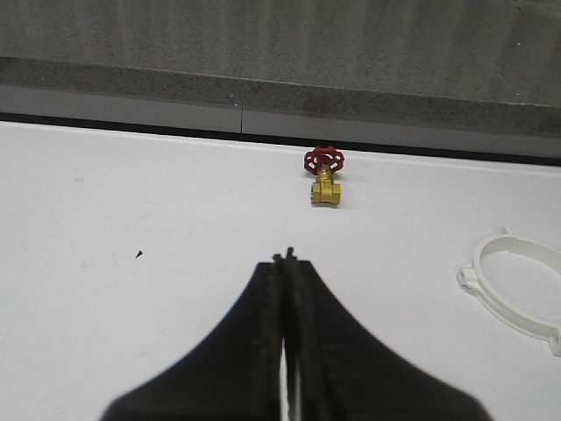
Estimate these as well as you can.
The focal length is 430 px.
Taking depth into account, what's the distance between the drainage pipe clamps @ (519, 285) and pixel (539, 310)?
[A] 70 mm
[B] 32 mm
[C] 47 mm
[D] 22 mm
B
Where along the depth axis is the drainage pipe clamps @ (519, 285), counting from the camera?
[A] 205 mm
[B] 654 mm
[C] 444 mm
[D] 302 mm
C
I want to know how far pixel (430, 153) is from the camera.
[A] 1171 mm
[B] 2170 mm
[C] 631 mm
C
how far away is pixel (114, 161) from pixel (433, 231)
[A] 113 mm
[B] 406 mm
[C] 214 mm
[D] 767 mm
B
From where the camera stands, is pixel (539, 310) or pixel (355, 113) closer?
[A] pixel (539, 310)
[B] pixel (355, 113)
A
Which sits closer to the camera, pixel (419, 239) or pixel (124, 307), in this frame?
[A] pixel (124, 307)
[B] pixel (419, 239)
A
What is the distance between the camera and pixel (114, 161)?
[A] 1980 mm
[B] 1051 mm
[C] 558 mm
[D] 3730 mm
C
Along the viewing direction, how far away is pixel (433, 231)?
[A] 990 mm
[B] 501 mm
B
